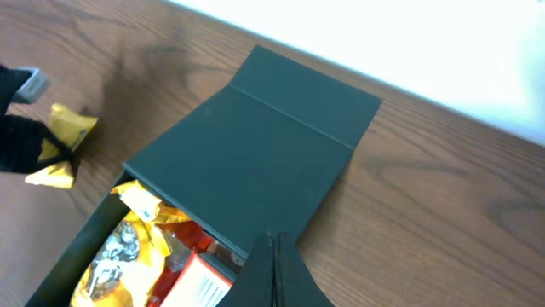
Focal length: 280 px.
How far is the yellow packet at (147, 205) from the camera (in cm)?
30.2
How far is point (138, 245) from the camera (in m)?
0.29
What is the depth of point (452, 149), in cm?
32.3
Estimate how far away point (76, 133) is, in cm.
40.1
